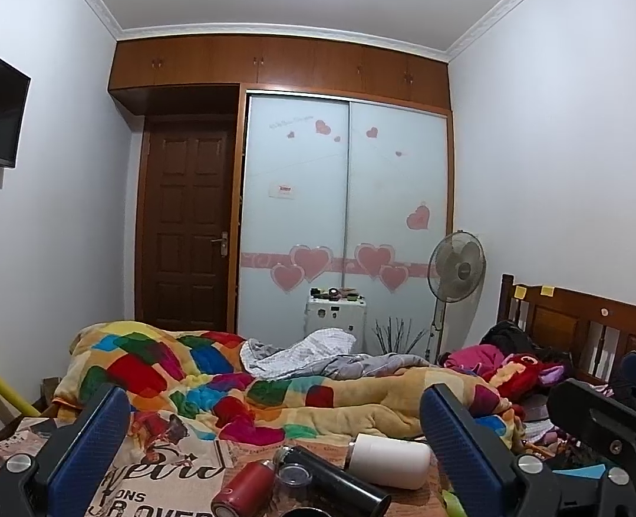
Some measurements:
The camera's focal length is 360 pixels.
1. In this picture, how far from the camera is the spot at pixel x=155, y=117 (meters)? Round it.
2.81 meters
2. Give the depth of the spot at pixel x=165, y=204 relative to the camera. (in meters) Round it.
2.87 meters
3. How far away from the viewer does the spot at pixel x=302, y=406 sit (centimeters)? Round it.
100 centimeters
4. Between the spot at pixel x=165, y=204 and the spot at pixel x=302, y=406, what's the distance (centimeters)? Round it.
242 centimeters
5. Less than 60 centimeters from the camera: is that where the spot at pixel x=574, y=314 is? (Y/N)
N
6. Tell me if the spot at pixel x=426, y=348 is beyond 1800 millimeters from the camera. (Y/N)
Y
